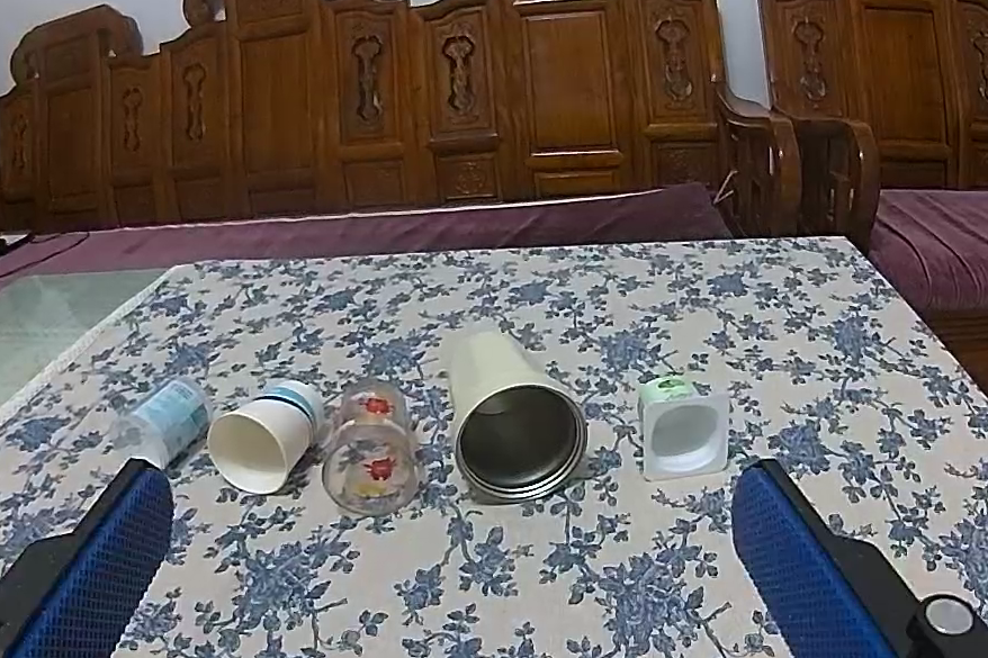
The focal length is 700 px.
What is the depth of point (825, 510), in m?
0.401
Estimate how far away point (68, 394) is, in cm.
67.5
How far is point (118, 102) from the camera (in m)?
1.760
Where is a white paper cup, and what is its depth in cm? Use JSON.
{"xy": [259, 443], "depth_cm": 49.2}
